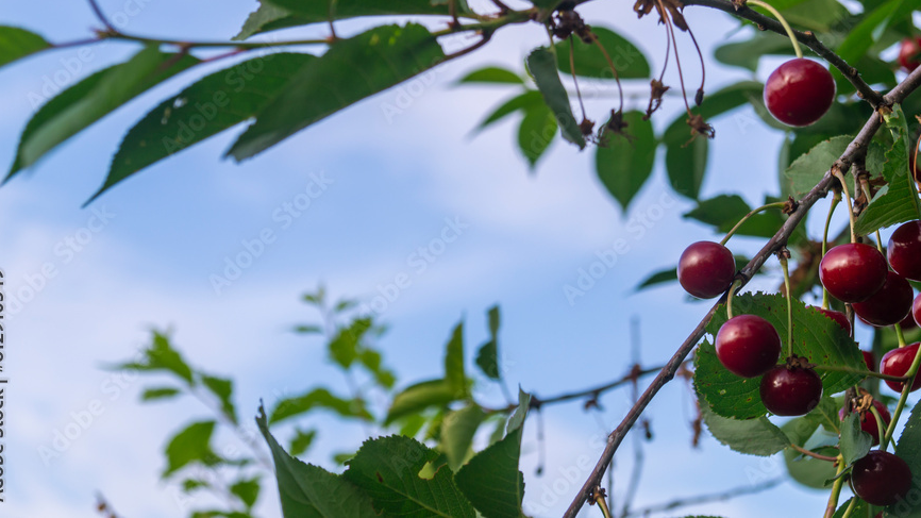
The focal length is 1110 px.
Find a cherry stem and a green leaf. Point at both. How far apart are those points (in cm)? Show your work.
Cherry stem: at (826, 241), depth ≈ 33.5 cm
Green leaf: at (202, 113), depth ≈ 26.7 cm
Gap across the image ≈ 17.3 cm
Depth gap = 33.5 - 26.7 = 6.8 cm
Straight-line distance = √(gap across the image² + depth gap²) = √(17.3² + 6.8²) = 18.6 cm
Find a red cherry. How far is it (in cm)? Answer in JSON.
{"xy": [799, 92], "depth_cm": 32.8}
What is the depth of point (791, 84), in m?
0.329
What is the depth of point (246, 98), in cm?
27.4
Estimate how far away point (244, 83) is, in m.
0.273
